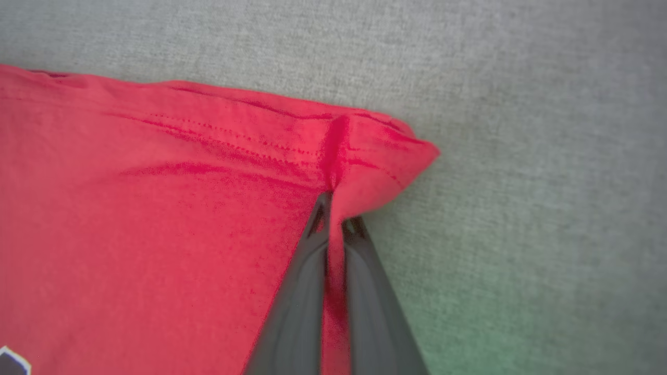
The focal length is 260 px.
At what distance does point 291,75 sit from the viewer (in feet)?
0.426

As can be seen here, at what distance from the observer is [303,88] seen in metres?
0.129

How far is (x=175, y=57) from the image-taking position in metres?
0.138

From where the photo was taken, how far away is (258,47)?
133mm
